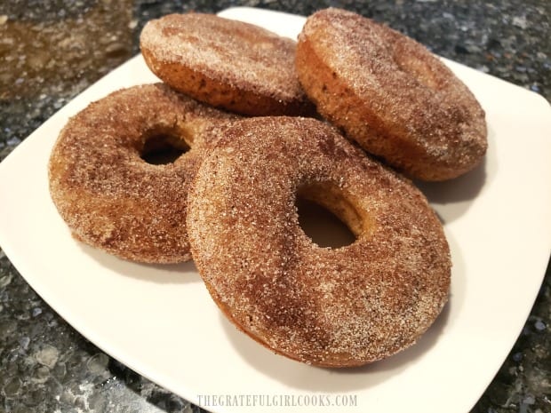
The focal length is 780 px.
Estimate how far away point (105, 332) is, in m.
0.215
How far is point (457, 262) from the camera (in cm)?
23.8
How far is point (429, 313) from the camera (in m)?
0.216
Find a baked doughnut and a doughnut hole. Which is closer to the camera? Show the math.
Baked doughnut: pixel (303, 271), depth ~ 21.0 cm
Doughnut hole: pixel (328, 215), depth ~ 25.0 cm
Depths: 21.0 < 25.0
Closer to the camera: baked doughnut
